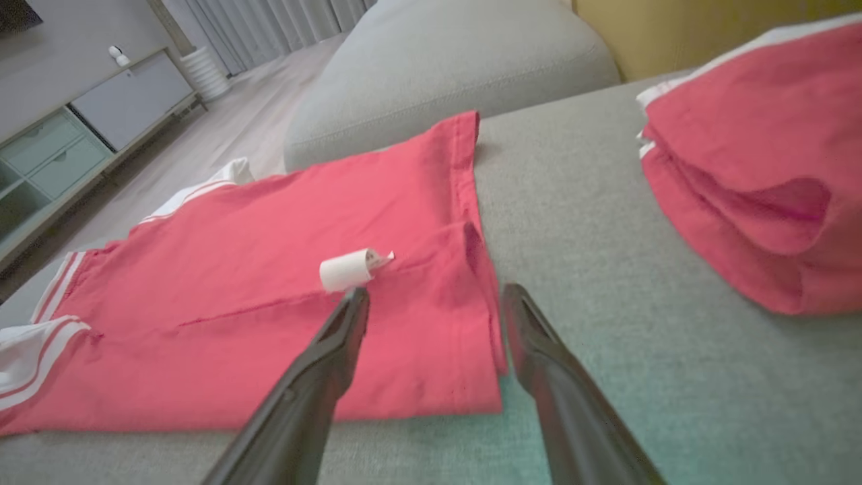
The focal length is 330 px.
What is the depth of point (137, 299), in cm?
25.1
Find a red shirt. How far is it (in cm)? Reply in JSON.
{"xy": [269, 270], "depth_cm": 22.1}
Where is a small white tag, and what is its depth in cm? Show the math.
Location: (347, 268)
Endpoints: (321, 279), (393, 258)
Size in the image = √((393 - 321)² + (279 - 258)²) = 75 px
Real size ≈ 3.7 cm
Depth = focal length · real size / size in the image = 330 · 3.7 / 75 = 16.3 cm
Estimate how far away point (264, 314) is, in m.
0.187
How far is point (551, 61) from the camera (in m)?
0.450
